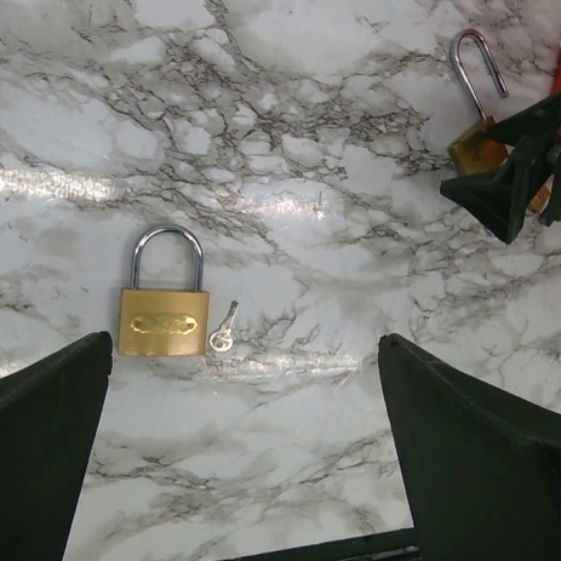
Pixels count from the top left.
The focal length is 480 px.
> Is the brass padlock located at <161, 320> positioned less than 0.092 m from the arm's fingertips?
No.
